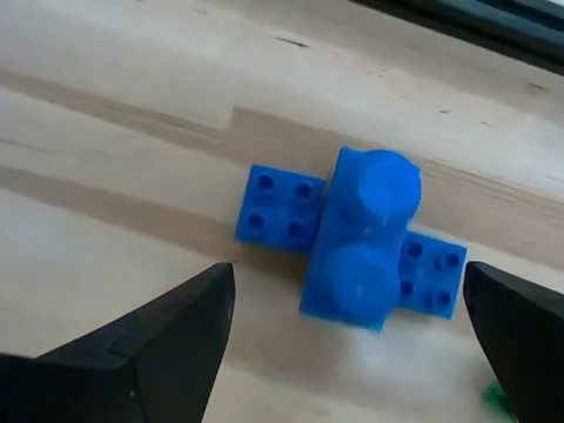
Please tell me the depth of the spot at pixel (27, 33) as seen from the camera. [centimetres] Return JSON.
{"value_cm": 19.2}
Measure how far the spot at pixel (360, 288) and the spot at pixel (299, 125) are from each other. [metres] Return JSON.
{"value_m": 0.094}
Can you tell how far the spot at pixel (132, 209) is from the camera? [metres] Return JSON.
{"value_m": 0.182}
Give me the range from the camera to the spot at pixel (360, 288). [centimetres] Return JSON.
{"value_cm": 12.0}
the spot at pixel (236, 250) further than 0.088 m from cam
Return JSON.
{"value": true}
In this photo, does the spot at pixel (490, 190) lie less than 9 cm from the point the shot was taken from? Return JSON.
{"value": false}
